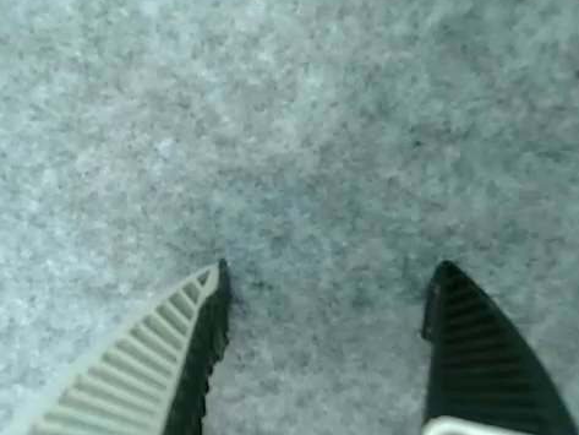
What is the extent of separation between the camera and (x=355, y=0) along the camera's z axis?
0.097 m

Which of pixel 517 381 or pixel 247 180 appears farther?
pixel 247 180

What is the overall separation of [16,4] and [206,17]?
1.27 inches

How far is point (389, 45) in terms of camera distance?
100 mm

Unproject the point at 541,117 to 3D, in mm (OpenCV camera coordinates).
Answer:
(48, -19, 107)

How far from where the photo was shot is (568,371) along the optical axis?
12.8cm

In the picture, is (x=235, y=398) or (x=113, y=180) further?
(x=235, y=398)

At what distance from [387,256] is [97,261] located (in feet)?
0.195

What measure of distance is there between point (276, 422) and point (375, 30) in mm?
88

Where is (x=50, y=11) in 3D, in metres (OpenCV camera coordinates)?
(-0.041, -0.036, 0.095)

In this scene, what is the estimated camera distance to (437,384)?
0.088 m

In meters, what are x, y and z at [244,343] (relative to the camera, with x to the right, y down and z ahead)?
(-0.010, 0.028, 0.122)

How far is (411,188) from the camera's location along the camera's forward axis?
0.359 ft

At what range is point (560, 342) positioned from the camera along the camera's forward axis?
12.5 centimetres

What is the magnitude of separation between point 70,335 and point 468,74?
9.6cm

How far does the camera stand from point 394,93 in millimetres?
103

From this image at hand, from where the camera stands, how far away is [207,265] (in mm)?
114

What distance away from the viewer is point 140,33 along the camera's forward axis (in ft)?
0.317

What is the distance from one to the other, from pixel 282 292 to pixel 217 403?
0.032m
